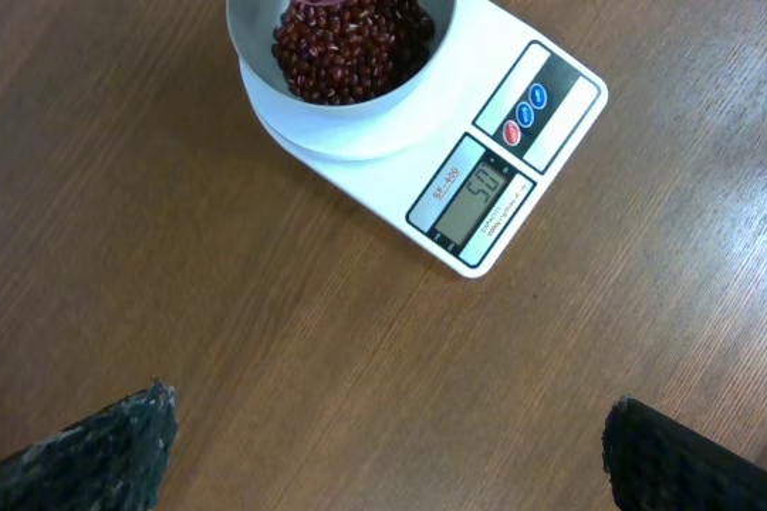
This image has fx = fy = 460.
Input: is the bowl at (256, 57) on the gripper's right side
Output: no
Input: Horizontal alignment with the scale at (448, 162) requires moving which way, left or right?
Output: right
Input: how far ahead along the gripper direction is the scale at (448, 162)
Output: approx. 21.5 centimeters
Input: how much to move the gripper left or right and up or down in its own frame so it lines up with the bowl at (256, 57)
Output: left: 7.8 centimeters; up: 5.9 centimeters
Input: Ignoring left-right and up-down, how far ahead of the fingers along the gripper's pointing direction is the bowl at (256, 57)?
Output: approx. 20.6 centimeters
